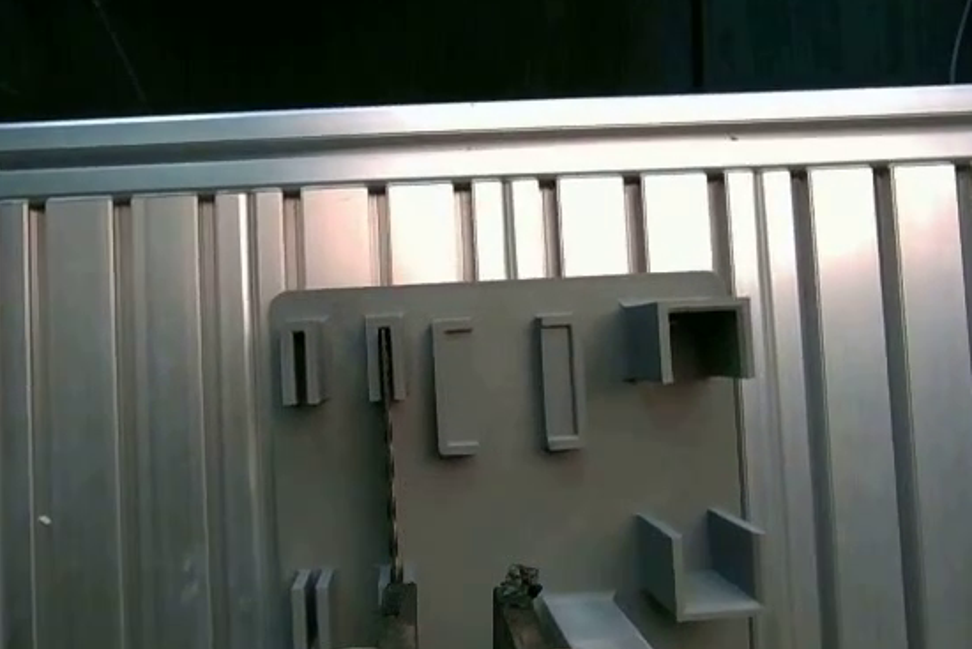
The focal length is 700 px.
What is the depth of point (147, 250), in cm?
32.5
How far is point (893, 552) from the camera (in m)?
0.319
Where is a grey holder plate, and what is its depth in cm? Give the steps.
Position in the image: (538, 458)
Edges: (278, 511), (739, 489)
Size in pixels = √((739 - 278)² + (511 - 489)²) = 462 px
True size ≈ 20.7 cm
Depth = focal length × true size / size in pixels = 700 × 20.7 / 462 = 31.4 cm
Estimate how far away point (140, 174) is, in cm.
32.5
